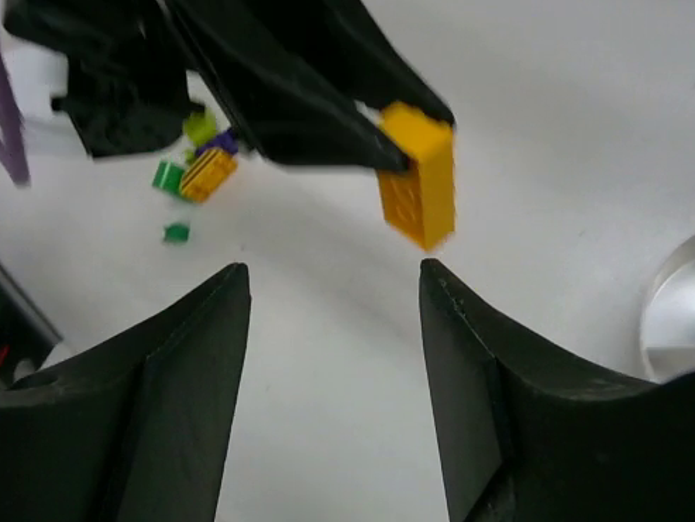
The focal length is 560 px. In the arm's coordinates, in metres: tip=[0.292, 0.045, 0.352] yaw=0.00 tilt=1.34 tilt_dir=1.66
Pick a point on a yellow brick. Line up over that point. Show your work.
Yellow brick: at (417, 198)
Going straight down, the gripper lands at: (511, 397)
Offset right in the image ≈ 0.003 m
Offset up in the image ≈ 0.056 m
Image right, in the arm's axes = (cos(yaw), sin(yaw)) = (cos(0.00), sin(0.00)) = (1.000, 0.000)
Image up, in the arm's axes = (-sin(yaw), cos(yaw)) = (0.000, 1.000)
Move = offset right · image right + offset up · image up = 0.003 · (1.000, 0.000) + 0.056 · (0.000, 1.000) = (0.003, 0.056) m
Goal = tip + move = (0.292, 0.045) + (0.003, 0.056) = (0.295, 0.101) m
Distance to move = √(0.003² + 0.056²) = 0.056 m
Already lined up (within 0.02 m)? 0.056 ≥ 0.02, so no
